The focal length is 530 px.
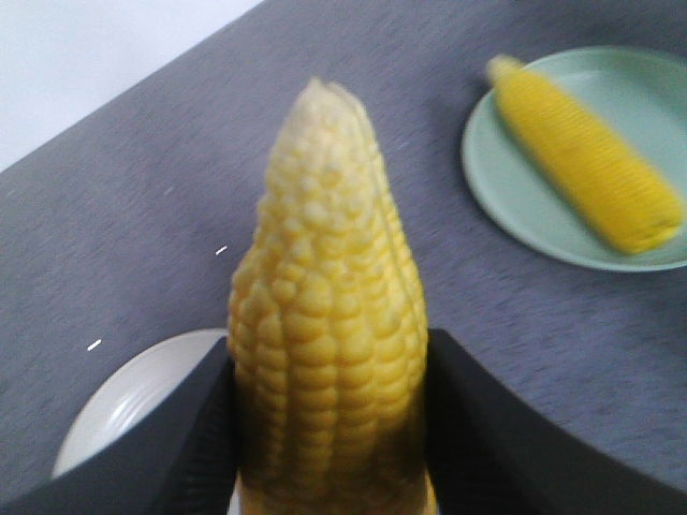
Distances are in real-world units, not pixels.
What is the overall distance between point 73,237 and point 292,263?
0.437 meters

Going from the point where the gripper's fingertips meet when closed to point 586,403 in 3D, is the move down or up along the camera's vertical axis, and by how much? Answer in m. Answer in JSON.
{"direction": "down", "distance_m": 0.070}

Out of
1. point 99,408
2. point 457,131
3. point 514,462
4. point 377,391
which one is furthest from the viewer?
point 457,131

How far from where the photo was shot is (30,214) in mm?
487

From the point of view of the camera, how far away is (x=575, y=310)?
1.120ft

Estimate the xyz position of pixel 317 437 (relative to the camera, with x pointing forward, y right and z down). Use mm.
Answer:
(92, -2, 35)

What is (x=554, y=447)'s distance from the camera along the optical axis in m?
0.072

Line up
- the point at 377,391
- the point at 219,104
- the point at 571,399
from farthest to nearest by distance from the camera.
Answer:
the point at 219,104 > the point at 571,399 > the point at 377,391

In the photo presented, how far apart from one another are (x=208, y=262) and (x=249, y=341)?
1.122ft

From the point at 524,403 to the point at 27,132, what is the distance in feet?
1.818

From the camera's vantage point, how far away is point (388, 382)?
0.297 ft

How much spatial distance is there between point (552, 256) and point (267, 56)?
12.92 inches

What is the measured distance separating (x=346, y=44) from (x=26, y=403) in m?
0.405

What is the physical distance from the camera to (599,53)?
414 mm

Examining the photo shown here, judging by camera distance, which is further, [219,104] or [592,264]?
[219,104]

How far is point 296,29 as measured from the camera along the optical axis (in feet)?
1.749

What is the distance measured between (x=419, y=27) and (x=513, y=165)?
18.4 centimetres

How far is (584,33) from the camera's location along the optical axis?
17.90 inches

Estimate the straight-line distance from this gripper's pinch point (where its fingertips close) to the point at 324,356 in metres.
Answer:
0.035

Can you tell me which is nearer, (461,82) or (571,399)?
(571,399)

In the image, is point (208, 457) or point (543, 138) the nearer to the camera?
point (208, 457)

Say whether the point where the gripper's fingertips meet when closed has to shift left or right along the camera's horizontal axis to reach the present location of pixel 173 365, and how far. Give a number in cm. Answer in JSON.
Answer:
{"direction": "left", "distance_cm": 10.9}

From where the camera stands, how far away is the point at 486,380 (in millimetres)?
93

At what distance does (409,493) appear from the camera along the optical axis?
10.2 cm

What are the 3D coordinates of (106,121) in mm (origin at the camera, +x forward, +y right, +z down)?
(525, -221, -110)

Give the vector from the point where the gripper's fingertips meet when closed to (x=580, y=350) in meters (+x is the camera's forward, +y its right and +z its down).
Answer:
(0.209, 0.153, 0.042)

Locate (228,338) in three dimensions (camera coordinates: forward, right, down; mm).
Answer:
(101, -20, 20)
